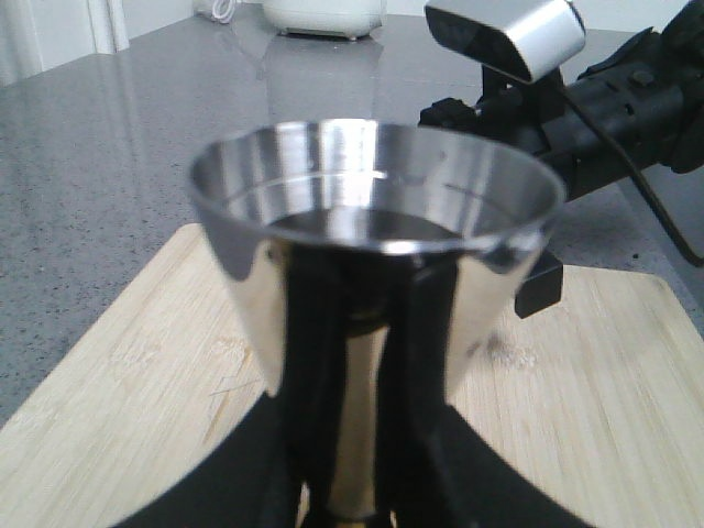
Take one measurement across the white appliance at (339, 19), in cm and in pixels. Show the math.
Actual span ≈ 19.5 cm
Endpoints: (268, 19), (383, 19)
Span in pixels = 383 - 268 = 115 px
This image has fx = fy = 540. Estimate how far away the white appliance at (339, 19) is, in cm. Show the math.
Distance = focal length × actual span / span in pixels = 540 × 19.5 / 115 = 91.6 cm
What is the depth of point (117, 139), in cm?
48.4
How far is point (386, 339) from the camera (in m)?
0.065
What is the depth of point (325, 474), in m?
0.083
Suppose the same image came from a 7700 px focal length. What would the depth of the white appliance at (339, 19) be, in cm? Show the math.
Distance = focal length × actual span / span in pixels = 7700 × 19.5 / 115 = 1305.7 cm
